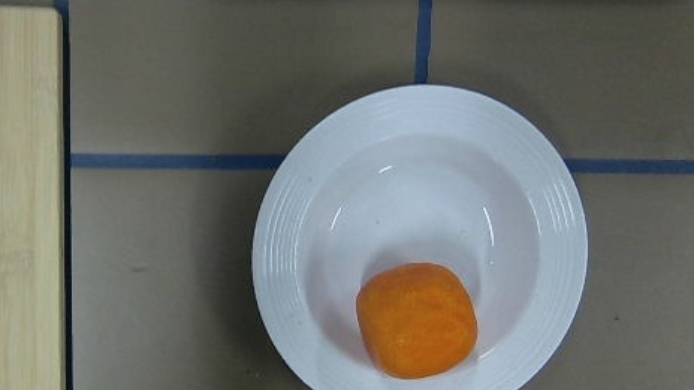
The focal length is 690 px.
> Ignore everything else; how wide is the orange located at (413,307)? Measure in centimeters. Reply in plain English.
To fit around the orange located at (413,307), the fingers should spread 7.0 centimeters.
